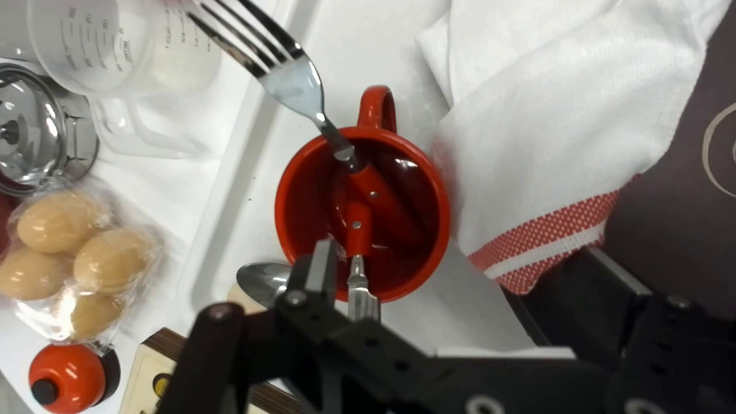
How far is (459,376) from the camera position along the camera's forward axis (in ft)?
0.259

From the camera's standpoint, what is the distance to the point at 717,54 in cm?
23.5

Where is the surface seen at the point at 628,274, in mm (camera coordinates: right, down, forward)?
(82, 21, 132)

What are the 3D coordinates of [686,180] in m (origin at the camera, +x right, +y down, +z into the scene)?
(0.188, -0.015, 0.247)

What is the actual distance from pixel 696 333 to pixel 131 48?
0.331 m

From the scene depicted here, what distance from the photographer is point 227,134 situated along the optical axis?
0.308 meters

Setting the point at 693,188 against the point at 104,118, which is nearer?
the point at 693,188

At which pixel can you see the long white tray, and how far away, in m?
[252,230], 0.311 m

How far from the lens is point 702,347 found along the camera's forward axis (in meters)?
0.097

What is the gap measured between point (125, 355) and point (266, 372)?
12.11 inches

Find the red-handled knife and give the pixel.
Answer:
[358,238]

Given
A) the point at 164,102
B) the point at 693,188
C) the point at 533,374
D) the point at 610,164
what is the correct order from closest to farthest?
the point at 533,374, the point at 610,164, the point at 693,188, the point at 164,102

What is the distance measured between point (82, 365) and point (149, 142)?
0.186 metres

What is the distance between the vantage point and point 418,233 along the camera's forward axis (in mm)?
216

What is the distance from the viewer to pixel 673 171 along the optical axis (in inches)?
9.77

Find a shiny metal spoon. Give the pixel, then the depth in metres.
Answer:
(259, 282), 0.282 metres

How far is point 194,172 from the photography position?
1.041 ft

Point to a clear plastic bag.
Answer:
(42, 313)

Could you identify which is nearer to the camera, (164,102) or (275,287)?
(275,287)

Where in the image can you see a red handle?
(374, 195)

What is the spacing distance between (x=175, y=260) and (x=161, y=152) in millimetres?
84

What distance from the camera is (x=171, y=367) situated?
1.012ft
